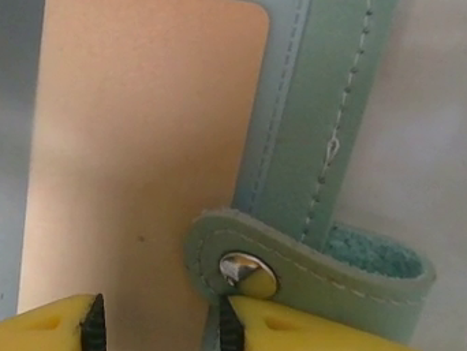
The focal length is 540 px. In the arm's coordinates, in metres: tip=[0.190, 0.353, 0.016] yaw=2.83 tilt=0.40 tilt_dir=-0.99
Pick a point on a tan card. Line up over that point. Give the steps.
Tan card: pixel (135, 127)
Spot straight below the gripper: (170, 311)
Error right in the picture ~ -0.007 m
Error up in the picture ~ 0.034 m
Picture right, in the arm's axes = (cos(yaw), sin(yaw)) = (cos(2.83), sin(2.83)) = (-0.952, 0.307)
Picture up, in the arm's axes = (-sin(yaw), cos(yaw)) = (-0.307, -0.952)
Move = error right * picture right + error up * picture up = -0.007 * (-0.952, 0.307) + 0.034 * (-0.307, -0.952) = (-0.004, -0.035) m
New position = tip + move = (0.190, 0.353) + (-0.004, -0.035) = (0.186, 0.318) m
Distance to move = sqrt((-0.004)**2 + (-0.035)**2) = 0.035 m
Lined up already (within 0.02 m)? 0.035 >= 0.02, so no
